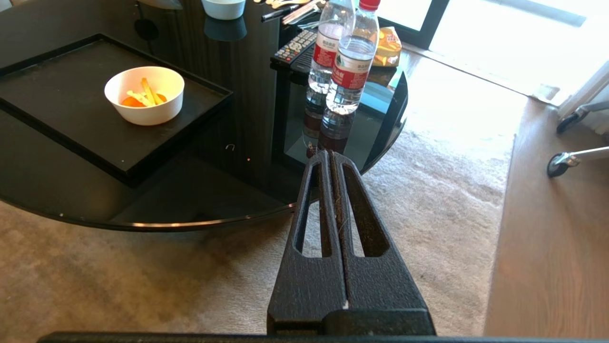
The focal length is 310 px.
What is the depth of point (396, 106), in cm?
64.6
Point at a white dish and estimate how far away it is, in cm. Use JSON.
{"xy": [165, 81], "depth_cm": 53.9}
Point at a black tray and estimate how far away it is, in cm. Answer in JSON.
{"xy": [51, 85], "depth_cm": 54.4}
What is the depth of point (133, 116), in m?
0.472
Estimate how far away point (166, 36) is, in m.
0.717
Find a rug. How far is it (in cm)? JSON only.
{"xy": [100, 280], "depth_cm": 74.3}
